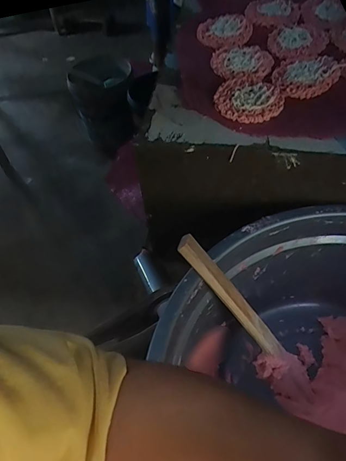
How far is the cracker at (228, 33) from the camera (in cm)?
50.7
